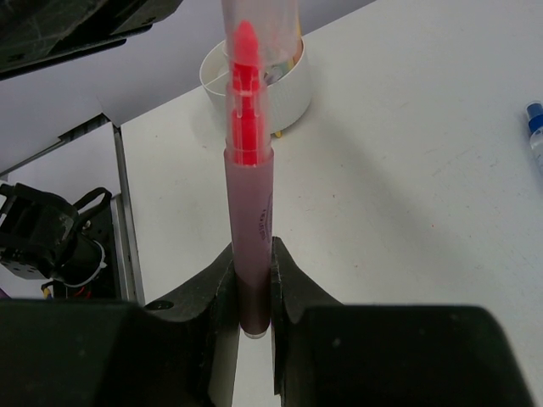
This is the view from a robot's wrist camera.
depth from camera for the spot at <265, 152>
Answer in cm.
7.3 cm.

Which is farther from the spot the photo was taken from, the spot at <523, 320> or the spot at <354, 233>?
The spot at <354, 233>.

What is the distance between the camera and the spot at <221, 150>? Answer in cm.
50.7 cm.

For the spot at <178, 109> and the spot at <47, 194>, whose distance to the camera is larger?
The spot at <178, 109>.

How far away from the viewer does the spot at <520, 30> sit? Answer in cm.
47.2 cm.

